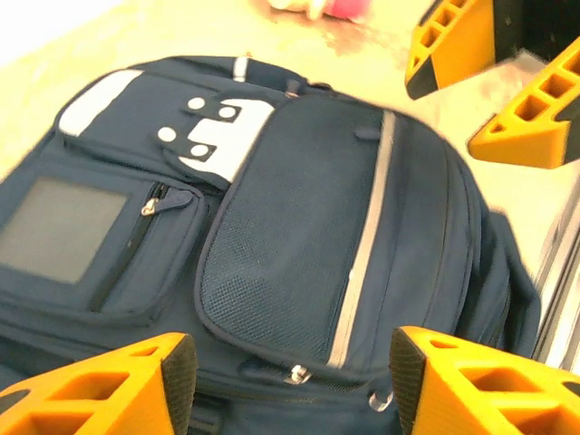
Query: Is the zipper at (159, 203) more or less of a hazard to an arm working on the left side of the view than to one on the right?
A. more
B. less
Result: A. more
Query: Do you agree or disagree: the gripper isn't to the left of the zipper at (159, 203) in the wrist camera image.
A. agree
B. disagree
Result: A. agree
